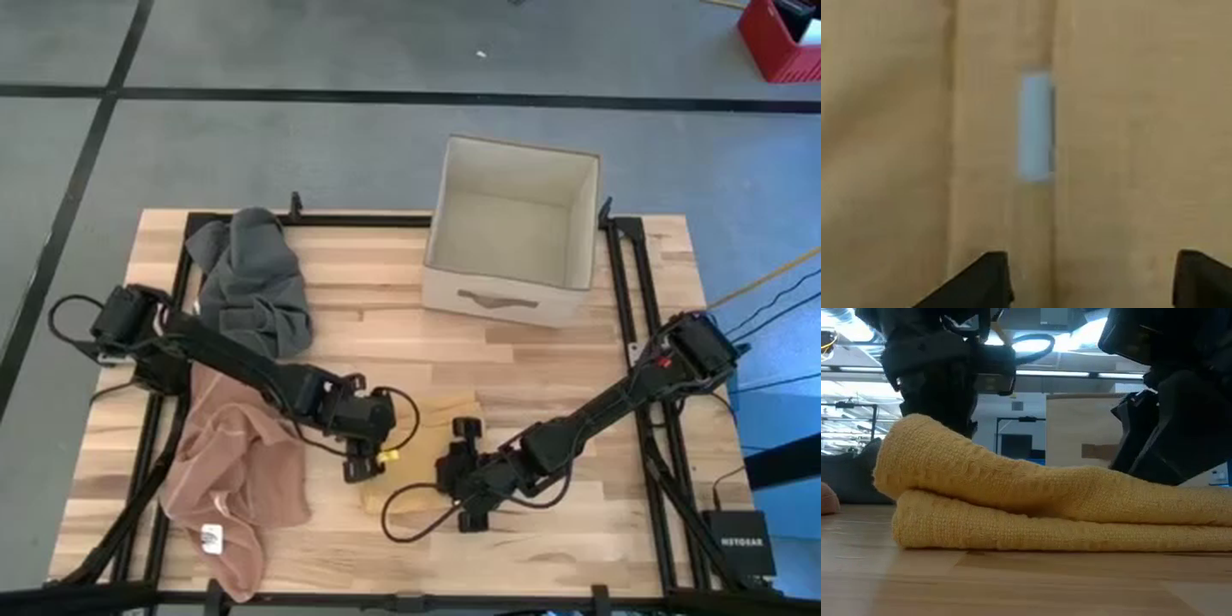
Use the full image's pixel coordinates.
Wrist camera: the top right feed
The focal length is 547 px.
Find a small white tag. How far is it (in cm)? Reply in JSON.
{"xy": [1037, 127], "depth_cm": 13.7}
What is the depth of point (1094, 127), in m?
0.138
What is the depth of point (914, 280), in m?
0.131
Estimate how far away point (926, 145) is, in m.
0.136
